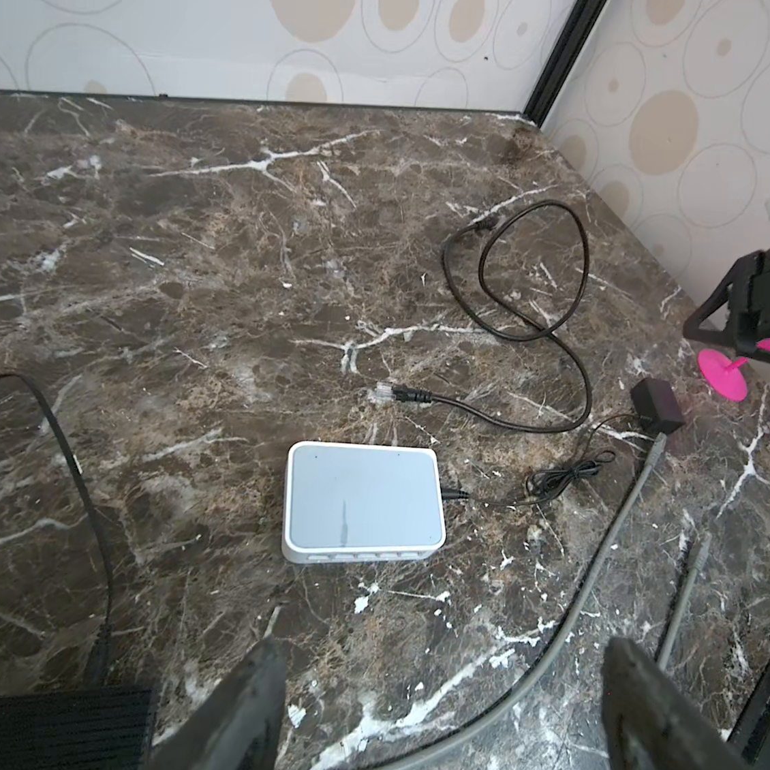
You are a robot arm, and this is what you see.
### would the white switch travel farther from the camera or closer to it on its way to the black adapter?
farther

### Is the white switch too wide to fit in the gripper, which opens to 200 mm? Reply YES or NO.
NO

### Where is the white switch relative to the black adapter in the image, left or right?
left

